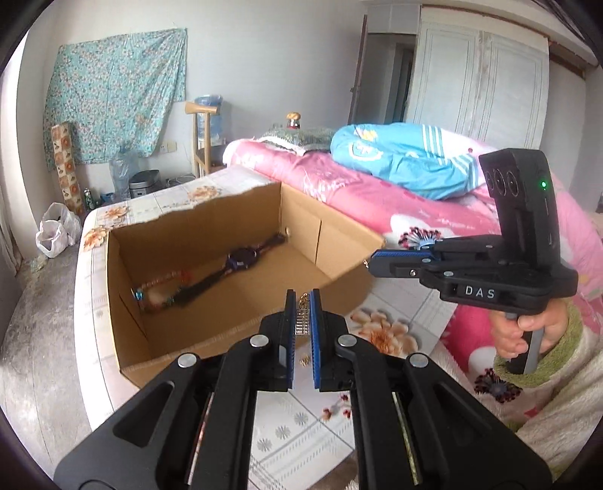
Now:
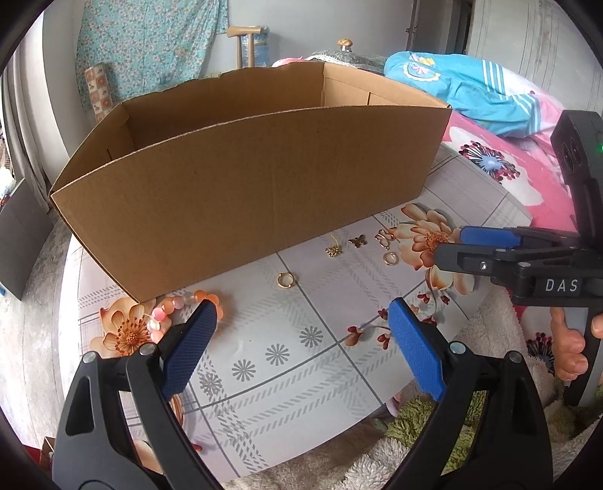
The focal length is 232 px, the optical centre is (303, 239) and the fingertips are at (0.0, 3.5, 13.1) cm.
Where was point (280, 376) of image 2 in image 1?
[287, 445]
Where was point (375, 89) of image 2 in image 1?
[325, 218]
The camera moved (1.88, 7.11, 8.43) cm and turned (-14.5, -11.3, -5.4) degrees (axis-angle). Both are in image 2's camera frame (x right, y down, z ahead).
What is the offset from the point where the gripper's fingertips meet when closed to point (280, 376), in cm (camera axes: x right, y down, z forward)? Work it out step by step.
Match in image 1: (287, 445)
Lens distortion: too large to triangulate
Depth ≈ 12.5 cm
Right of the camera ≈ -1.4 cm
Down from the camera ≈ 8.5 cm
Offset = (right, down, depth) − fingertips = (-1.4, 8.5, 12.5) − (0.0, 3.5, 13.1) = (-1.4, 5.0, -0.6) cm
Would the fingertips close on that exact spot? no
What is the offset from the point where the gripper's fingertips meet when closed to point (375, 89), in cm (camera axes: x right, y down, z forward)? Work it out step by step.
Match in image 1: (325, 218)
Lens distortion: too large to triangulate
Depth ≈ 22.3 cm
Right of the camera ≈ 8.5 cm
Down from the camera ≈ -17.8 cm
Offset = (right, down, depth) − fingertips = (8.5, -17.8, 22.3) − (0.0, 3.5, 13.1) = (8.5, -21.3, 9.2) cm
Would the fingertips close on that exact spot? no
